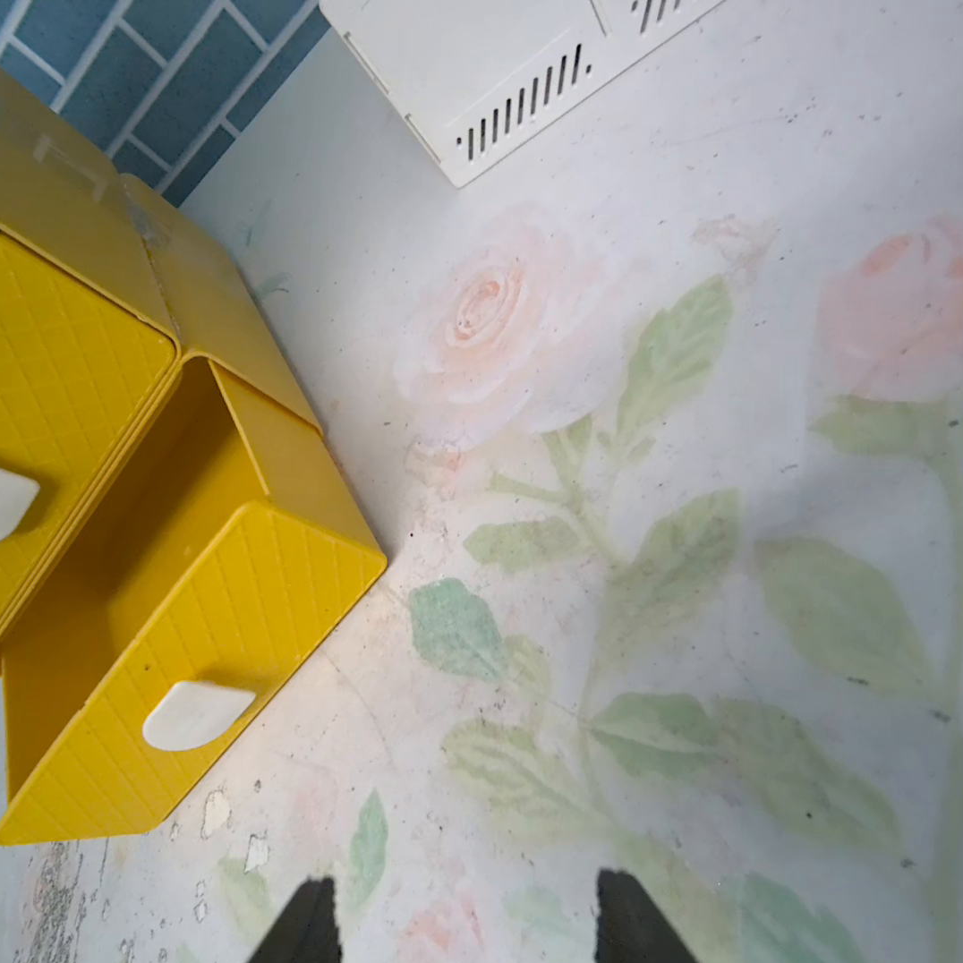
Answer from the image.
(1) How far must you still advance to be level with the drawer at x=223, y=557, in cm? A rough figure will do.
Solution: About 12 cm along the axis.
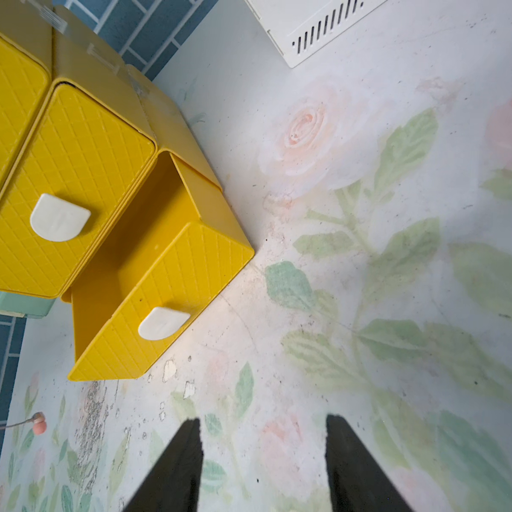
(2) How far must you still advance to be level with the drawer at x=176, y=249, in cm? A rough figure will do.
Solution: About 12 cm along the axis.
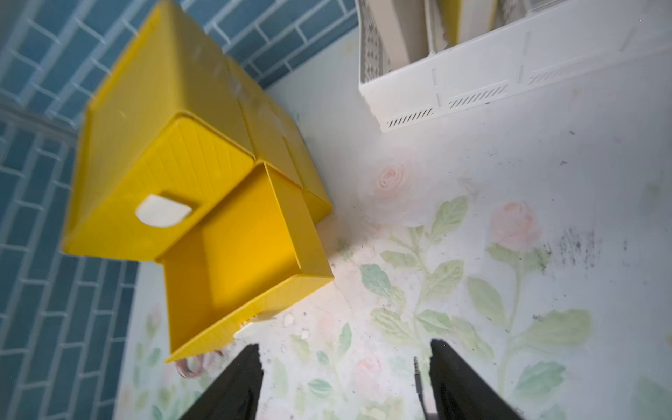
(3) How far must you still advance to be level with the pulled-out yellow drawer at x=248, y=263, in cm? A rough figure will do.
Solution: About 18 cm along the axis.
